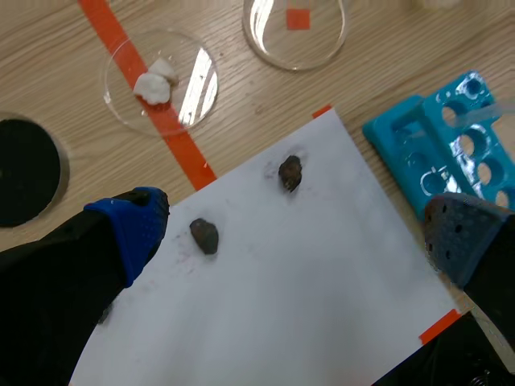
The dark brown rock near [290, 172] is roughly 18 millimeters across.
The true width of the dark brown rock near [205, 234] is 17 millimeters.
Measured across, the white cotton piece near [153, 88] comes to 27 millimeters.
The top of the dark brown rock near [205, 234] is 17 millimeters above the tabletop.
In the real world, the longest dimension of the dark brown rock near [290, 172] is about 28 millimeters.
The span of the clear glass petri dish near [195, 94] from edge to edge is 93 millimeters.
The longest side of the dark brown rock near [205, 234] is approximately 29 millimeters.
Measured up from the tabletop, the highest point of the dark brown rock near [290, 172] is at 20 millimeters.
